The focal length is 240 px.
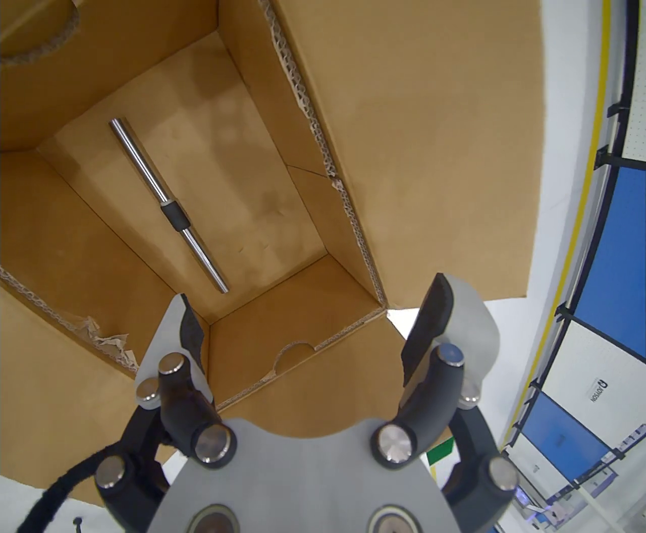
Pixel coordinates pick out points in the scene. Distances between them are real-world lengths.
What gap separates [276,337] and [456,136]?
0.271 m

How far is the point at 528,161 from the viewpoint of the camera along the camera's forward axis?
14.9 cm

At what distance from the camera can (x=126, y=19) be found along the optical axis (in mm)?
134

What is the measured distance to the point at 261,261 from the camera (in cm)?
35.9

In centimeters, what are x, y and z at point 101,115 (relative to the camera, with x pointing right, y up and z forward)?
(-21.2, 15.6, 22.9)

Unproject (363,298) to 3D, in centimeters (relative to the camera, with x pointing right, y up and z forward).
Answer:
(5.9, -3.6, 28.1)

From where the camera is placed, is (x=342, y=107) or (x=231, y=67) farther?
(x=231, y=67)

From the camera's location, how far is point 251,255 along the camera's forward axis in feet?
1.149

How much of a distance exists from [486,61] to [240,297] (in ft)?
1.205

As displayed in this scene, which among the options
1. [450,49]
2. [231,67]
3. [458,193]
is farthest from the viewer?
[231,67]

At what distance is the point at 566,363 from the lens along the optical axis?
7.594 ft

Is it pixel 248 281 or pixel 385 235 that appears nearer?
pixel 385 235

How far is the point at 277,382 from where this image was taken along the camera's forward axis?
0.855 ft

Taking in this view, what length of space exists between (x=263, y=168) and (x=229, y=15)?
0.148m

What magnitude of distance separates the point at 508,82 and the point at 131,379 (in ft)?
1.135

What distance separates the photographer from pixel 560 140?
1.262 metres

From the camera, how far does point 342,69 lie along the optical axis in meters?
0.133

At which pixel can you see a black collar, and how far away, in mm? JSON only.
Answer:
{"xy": [174, 218], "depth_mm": 282}
